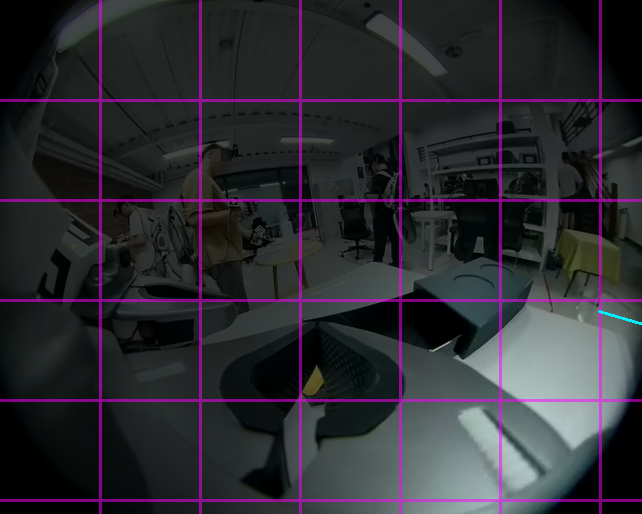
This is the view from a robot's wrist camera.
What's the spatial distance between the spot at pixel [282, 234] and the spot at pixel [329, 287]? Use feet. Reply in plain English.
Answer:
Between the spot at pixel [282, 234] and the spot at pixel [329, 287], the distance is 13.1 ft.
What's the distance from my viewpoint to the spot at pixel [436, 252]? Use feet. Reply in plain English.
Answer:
The distance between the camera and the spot at pixel [436, 252] comes out to 7.6 ft.
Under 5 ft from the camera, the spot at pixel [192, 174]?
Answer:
Yep
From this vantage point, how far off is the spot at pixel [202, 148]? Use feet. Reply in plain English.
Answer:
The spot at pixel [202, 148] lies at roughly 6.3 ft from the camera.
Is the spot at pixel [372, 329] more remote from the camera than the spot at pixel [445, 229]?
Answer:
Nope
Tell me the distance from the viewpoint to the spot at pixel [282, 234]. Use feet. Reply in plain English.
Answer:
The camera sees the spot at pixel [282, 234] at a depth of 13.9 ft.
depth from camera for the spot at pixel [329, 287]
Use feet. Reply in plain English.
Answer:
Seen from the camera, the spot at pixel [329, 287] lies at a depth of 1.5 ft.
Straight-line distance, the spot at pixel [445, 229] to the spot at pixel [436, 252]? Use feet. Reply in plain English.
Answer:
The spot at pixel [445, 229] and the spot at pixel [436, 252] are 3.1 ft apart.
